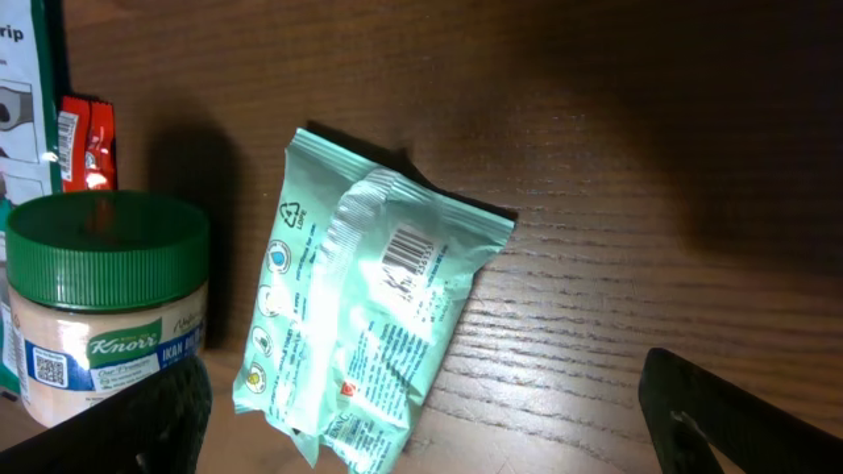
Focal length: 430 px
Prompt: Moving the green-lidded Knorr jar horizontally to reach the mint-green packet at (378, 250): right or left?
Response: Right

Prompt: Advancing 130 millimetres: do the gripper fingertips pass the mint-green packet?
Response: Yes

